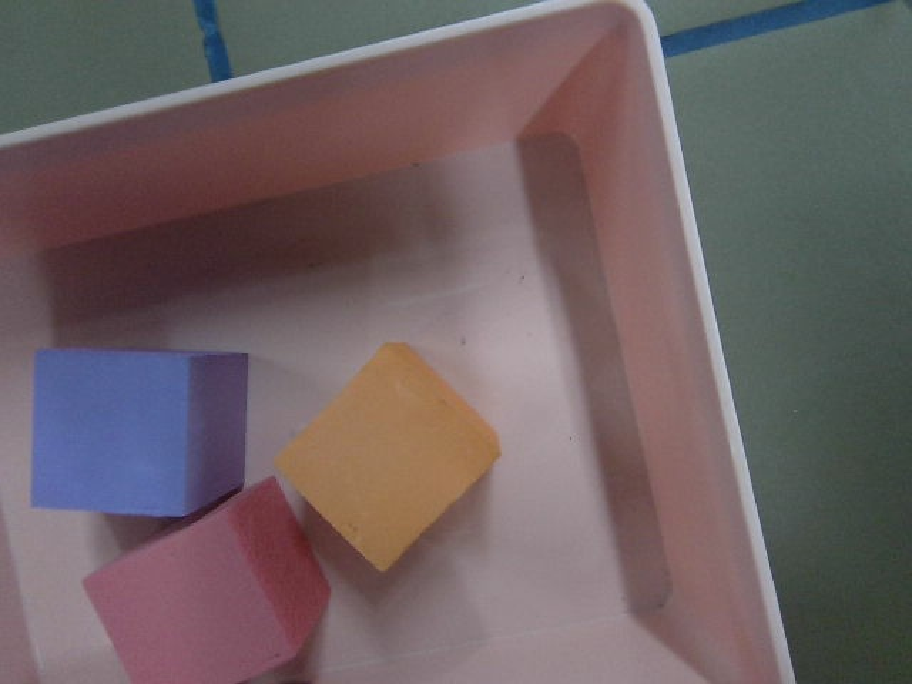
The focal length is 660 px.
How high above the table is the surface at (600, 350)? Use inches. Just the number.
0.0
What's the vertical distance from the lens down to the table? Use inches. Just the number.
12.0
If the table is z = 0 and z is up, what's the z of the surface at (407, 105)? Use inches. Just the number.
2.5
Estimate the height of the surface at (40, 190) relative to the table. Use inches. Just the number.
2.6
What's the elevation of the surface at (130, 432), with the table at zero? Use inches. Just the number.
2.5
